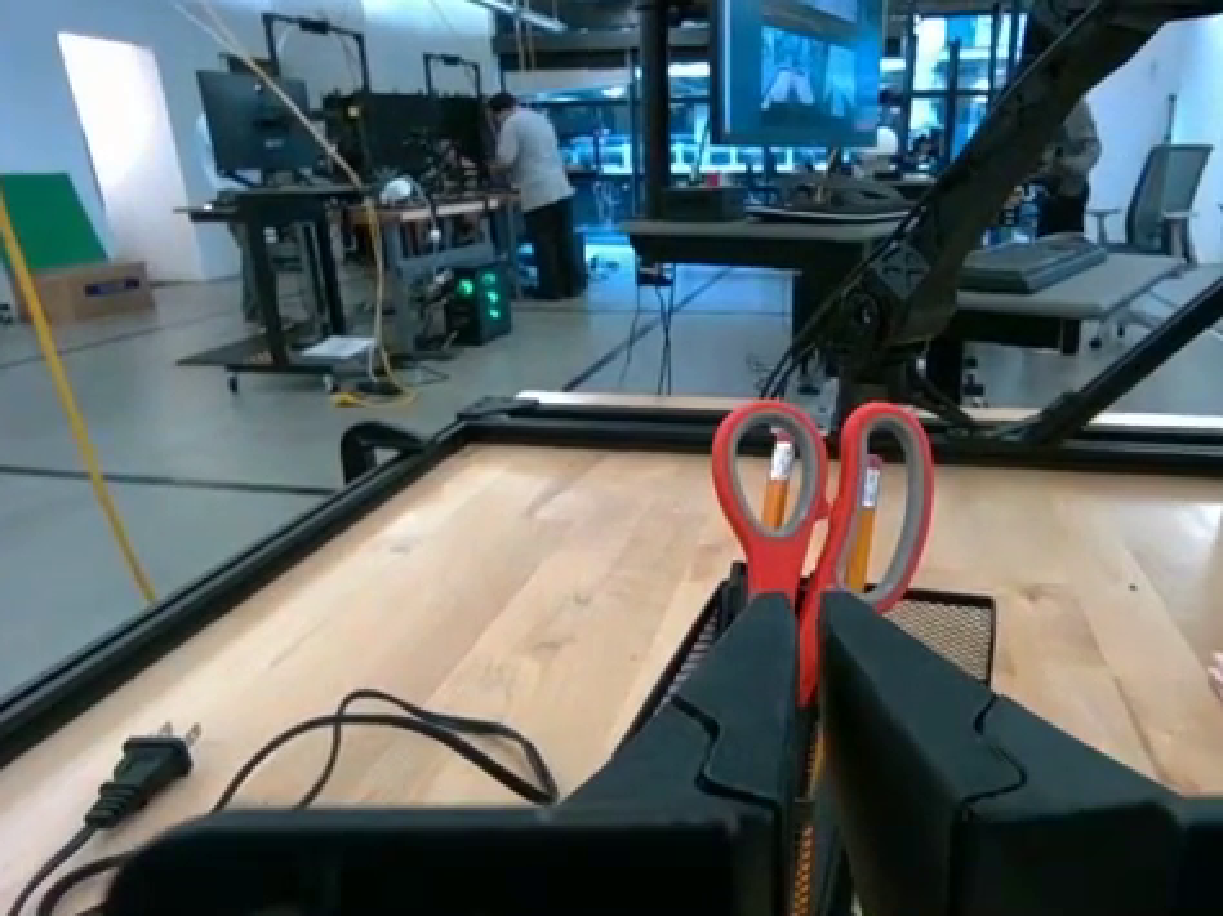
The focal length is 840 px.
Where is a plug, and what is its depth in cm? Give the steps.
Pixel: (153, 765)
Edges: (96, 803), (197, 727)
Size in pixels = √((197 − 96)² + (803 − 727)²) = 126 px
Actual size ≈ 5.3 cm
Distance from the camera = focal length × actual size / size in pixels = 840 × 5.3 / 126 = 35.3 cm
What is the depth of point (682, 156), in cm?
138.2
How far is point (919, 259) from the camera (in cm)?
63.5
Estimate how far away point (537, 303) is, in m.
5.30
